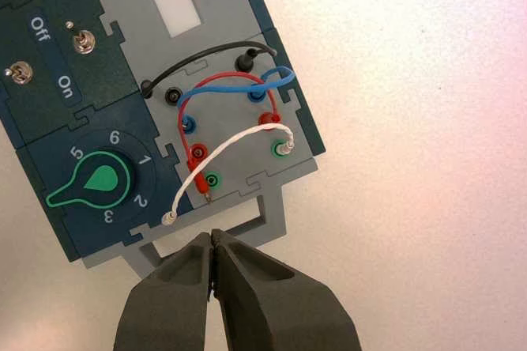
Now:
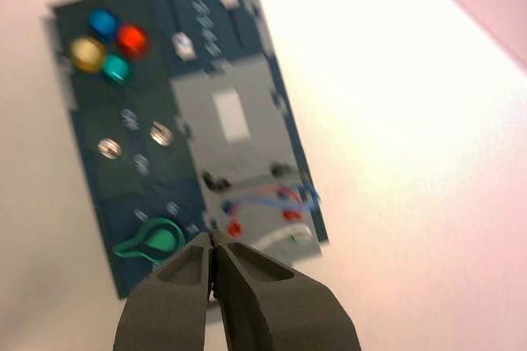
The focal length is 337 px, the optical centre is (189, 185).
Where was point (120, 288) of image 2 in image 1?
[68, 246]
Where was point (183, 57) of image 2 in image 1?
out of view
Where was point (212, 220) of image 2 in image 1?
[168, 144]
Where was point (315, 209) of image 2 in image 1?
[302, 110]
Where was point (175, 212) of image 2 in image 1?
[117, 141]
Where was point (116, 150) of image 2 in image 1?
[29, 73]
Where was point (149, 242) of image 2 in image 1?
[89, 184]
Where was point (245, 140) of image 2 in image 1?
[193, 26]
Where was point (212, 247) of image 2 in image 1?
on the gripper
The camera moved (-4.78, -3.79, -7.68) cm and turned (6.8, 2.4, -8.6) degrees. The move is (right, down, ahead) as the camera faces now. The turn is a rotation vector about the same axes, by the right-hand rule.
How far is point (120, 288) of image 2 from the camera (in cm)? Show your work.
Same point in image 1: (68, 246)
Lens distortion: small
Without the rotation = (68, 246) rotated by (-6.8, -2.4, 8.6) degrees = (37, 269)
Parallax in x = 37 - 120 = -83 px
Pixels from centre = 37 - 189 = -152 px
Depth = (focal length * move right - pixels from centre * move ahead) / parallax = (337 * (-4.78) - (-152) * (-7.68)) / (-83) = (-1610.86 - 1167.36) / (-83) = -2778.22 / (-83) = 33.5 cm
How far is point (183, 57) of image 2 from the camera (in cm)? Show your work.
Same point in image 1: out of view, so can't triangulate
Estimated depth ~ 33.3 cm
